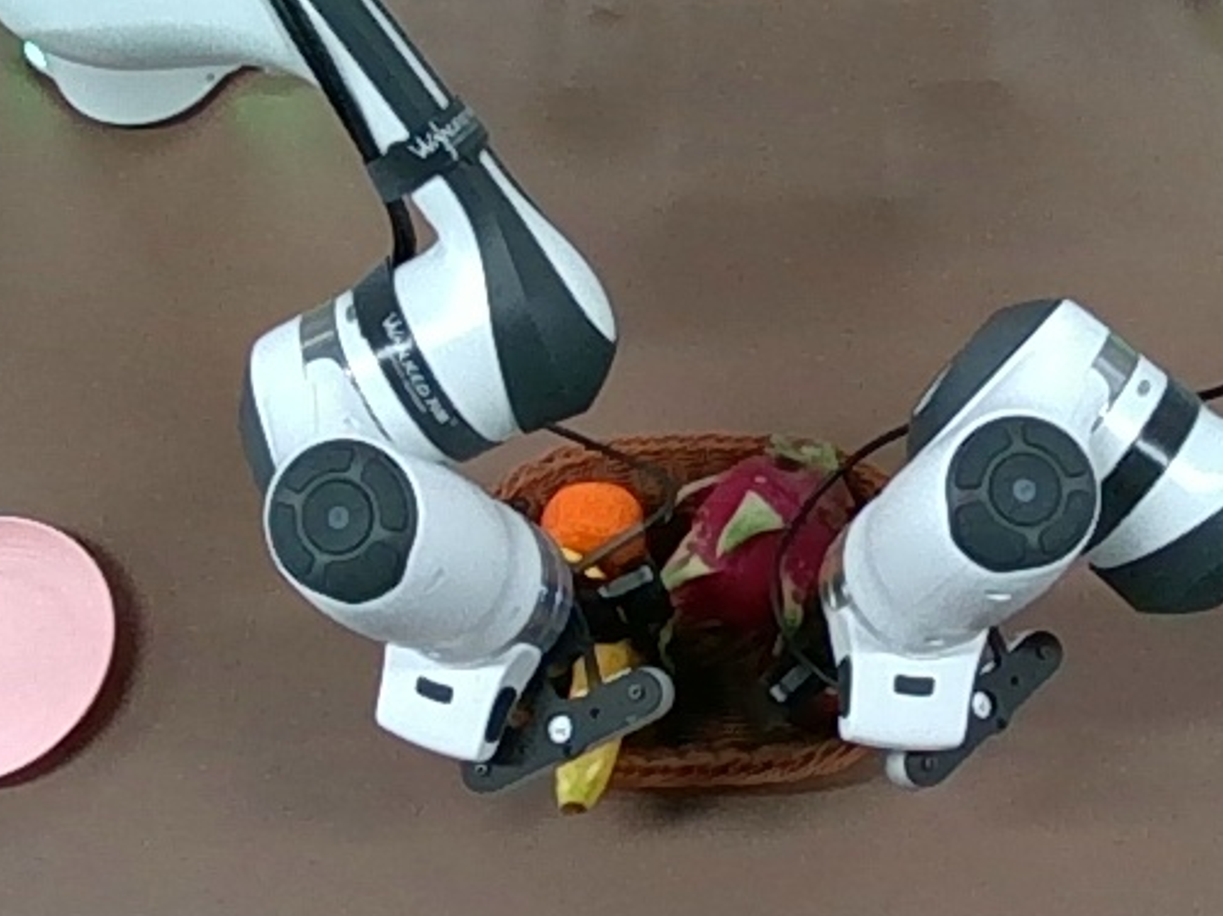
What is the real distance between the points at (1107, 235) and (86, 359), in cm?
78.9
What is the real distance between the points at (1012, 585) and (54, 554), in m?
0.764
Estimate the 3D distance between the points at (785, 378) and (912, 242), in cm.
15.1
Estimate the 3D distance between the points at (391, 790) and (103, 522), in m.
0.305
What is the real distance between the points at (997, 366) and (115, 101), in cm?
85.4
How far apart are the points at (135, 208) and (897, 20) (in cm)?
63.1
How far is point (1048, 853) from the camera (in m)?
1.076
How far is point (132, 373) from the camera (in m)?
1.221
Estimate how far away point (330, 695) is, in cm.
112.3
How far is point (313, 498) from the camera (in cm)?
68.7
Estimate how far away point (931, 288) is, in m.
1.227
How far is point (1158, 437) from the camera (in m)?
0.757
